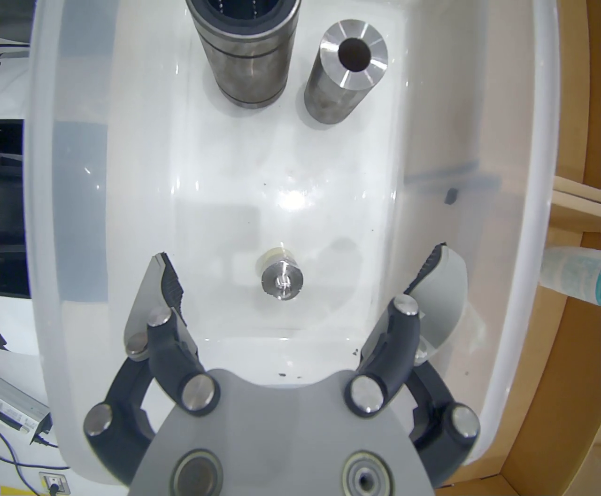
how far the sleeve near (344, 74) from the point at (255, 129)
About 73 mm
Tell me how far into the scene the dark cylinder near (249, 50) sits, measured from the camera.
About 100 mm
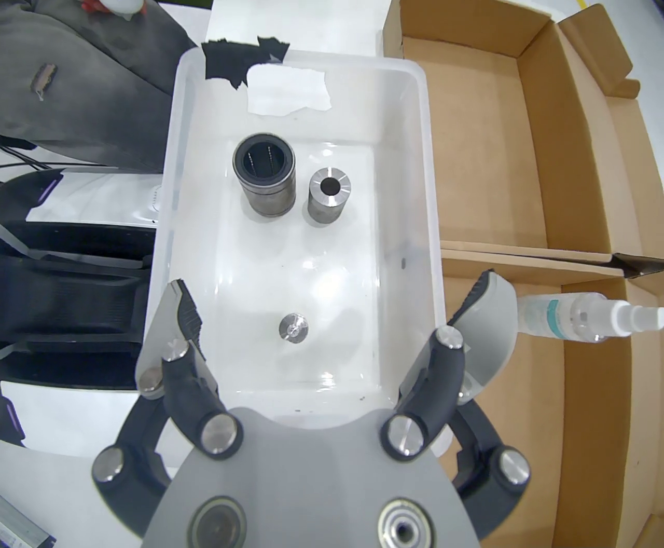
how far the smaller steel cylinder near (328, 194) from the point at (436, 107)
About 205 mm
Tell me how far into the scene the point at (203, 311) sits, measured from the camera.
About 243 mm
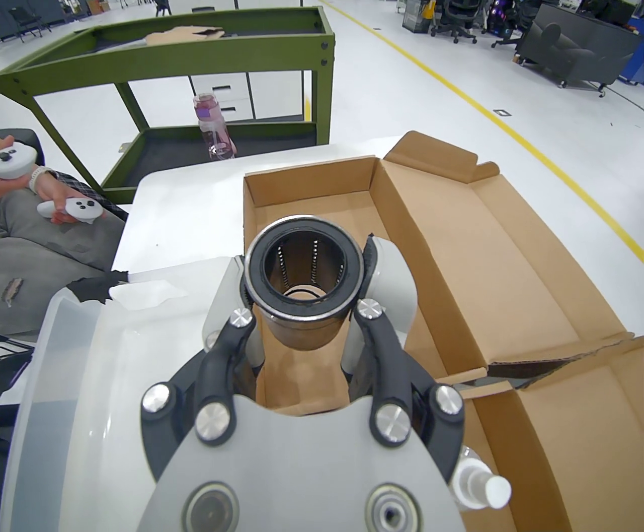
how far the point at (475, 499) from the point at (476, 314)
About 162 mm
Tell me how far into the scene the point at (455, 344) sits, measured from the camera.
About 246 mm
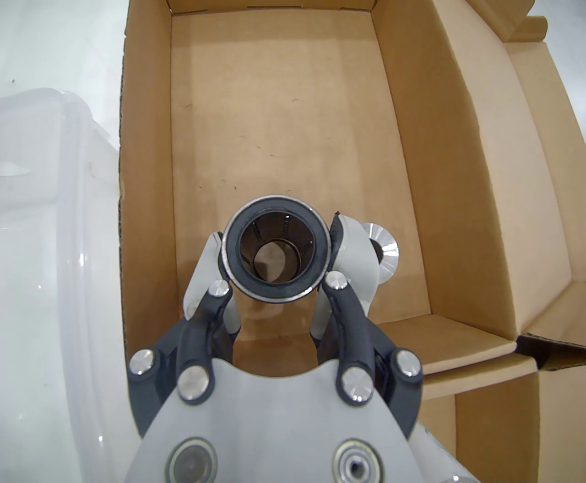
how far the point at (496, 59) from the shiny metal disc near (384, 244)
About 241 mm
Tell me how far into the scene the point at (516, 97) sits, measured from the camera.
About 204 mm
